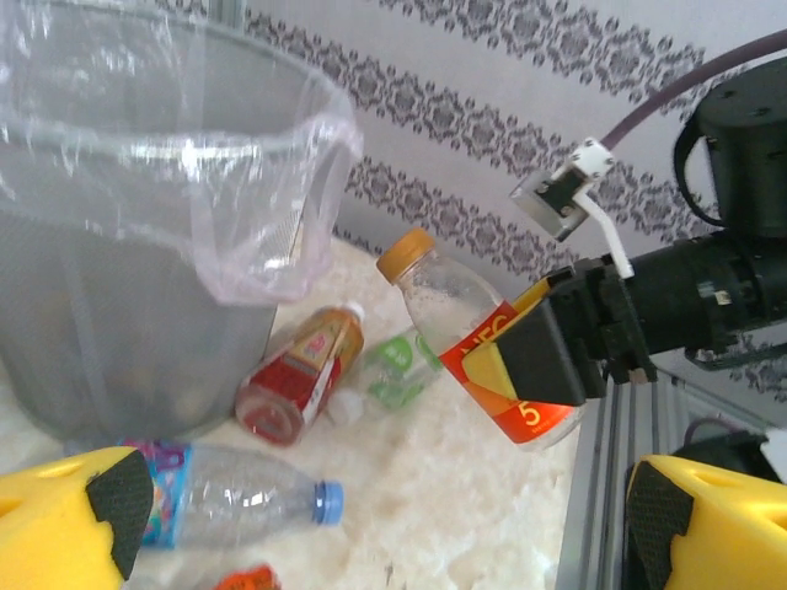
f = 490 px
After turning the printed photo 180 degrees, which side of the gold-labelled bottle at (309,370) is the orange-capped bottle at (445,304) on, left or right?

left

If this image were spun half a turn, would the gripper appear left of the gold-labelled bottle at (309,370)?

yes

